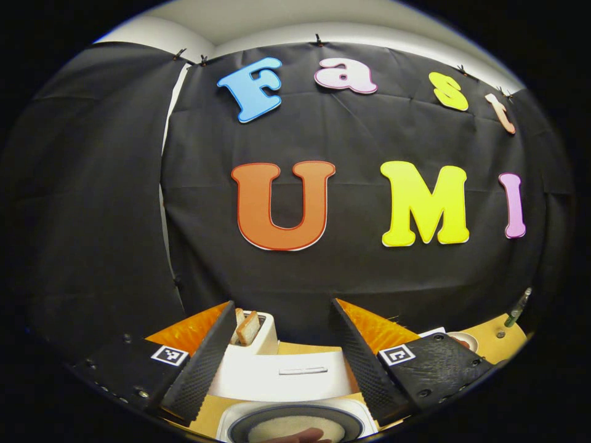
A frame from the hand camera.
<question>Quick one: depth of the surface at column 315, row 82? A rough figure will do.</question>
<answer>510 mm</answer>
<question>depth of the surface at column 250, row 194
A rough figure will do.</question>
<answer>547 mm</answer>
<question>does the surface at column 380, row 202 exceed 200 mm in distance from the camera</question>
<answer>yes</answer>
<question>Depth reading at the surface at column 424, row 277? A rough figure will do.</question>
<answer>501 mm</answer>
